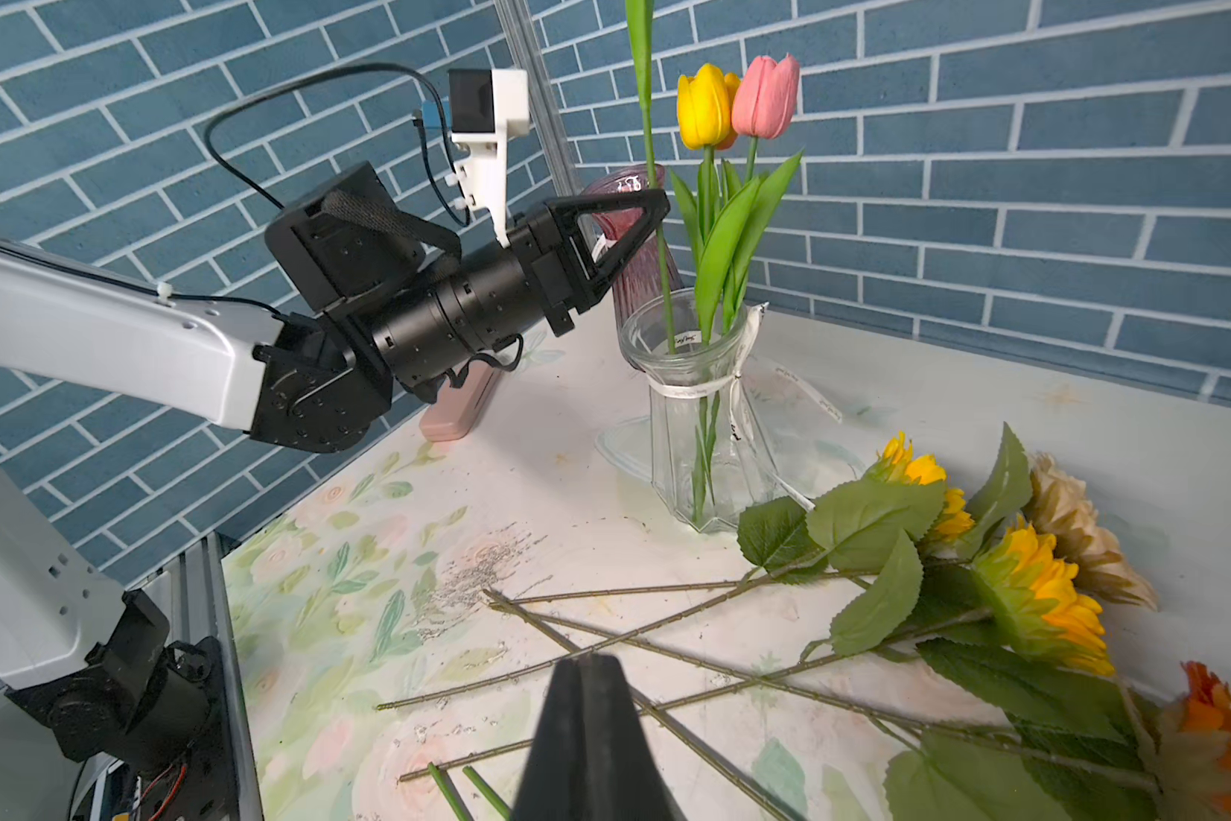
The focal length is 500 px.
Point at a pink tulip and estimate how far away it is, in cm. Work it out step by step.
Location: (764, 105)
Edges: (738, 91), (796, 99)
Apparent size = √((796 - 738)² + (99 - 91)²) = 59 px
True size ≈ 3.4 cm
Distance = focal length × true size / apparent size = 500 × 3.4 / 59 = 28.8 cm
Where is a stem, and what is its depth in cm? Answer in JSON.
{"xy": [665, 720], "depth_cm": 34.8}
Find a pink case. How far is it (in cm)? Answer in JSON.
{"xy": [451, 416], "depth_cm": 67.2}
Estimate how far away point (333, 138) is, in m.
0.650
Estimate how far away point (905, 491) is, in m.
0.335
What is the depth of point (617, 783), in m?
0.067
